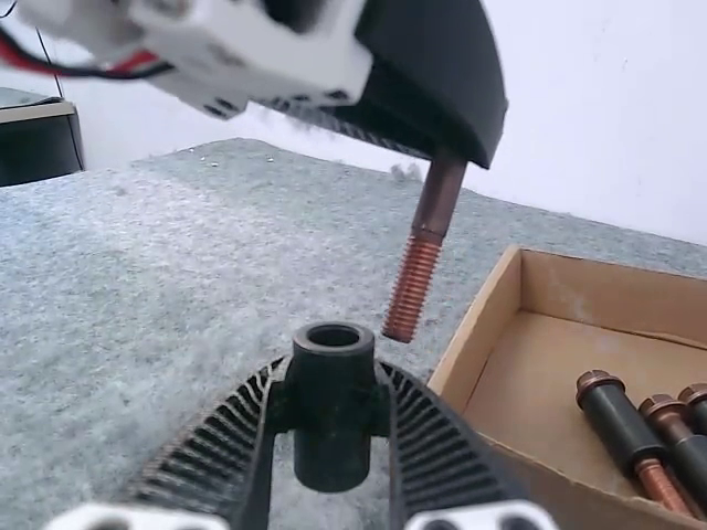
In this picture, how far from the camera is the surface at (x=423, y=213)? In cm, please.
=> Close to 12.8 centimetres.
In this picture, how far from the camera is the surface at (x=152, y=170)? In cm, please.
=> Close to 59.5 centimetres.
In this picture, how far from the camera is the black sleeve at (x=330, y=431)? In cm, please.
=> Close to 11.6 centimetres.
